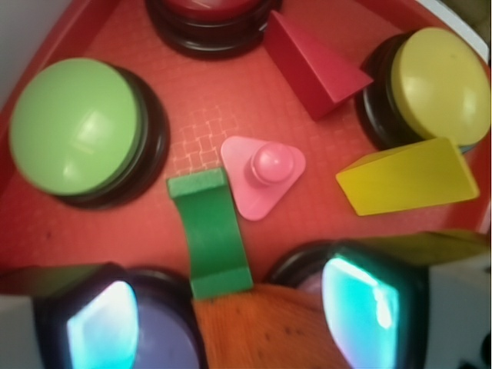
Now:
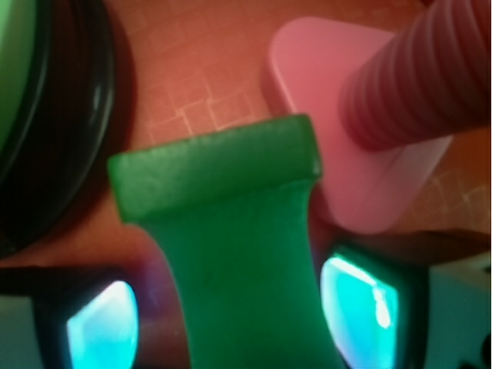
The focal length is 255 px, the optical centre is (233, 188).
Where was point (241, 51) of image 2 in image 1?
[216, 132]
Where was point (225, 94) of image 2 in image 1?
[207, 150]
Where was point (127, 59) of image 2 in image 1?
[167, 129]
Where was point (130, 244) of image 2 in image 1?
[159, 208]
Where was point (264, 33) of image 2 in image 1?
[227, 125]
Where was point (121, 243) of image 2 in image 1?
[155, 207]
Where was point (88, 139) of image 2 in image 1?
[151, 163]
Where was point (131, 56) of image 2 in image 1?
[169, 128]
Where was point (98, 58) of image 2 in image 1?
[158, 132]
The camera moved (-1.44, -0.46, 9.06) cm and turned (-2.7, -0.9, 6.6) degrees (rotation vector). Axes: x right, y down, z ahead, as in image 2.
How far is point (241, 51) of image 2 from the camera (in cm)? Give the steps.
Same point in image 1: (216, 132)
Lens distortion: small
Corrected for the turn = (216, 132) rotated by (2.7, 0.9, -6.6) degrees = (213, 121)
Shift in y = 121 - 51 = 70 px
Pixels from centre = 121 - 188 = -67 px
Depth = (focal length * move down - pixels from centre * move ahead) / shift = (255 * (-0.46) - (-67) * 9.06) / 70 = (-117.3 - (-607.02)) / 70 = 489.72 / 70 = 7.0 cm
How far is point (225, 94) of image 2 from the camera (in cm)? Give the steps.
Same point in image 1: (207, 150)
Lens distortion: small
Corrected for the turn = (207, 150) rotated by (2.7, 0.9, -6.6) degrees = (206, 141)
Shift in y = 141 - 94 = 47 px
Pixels from centre = 141 - 188 = -47 px
Depth = (focal length * move down - pixels from centre * move ahead) / shift = (255 * (-0.46) - (-47) * 9.06) / 47 = (-117.3 - (-425.82)) / 47 = 308.52 / 47 = 6.6 cm
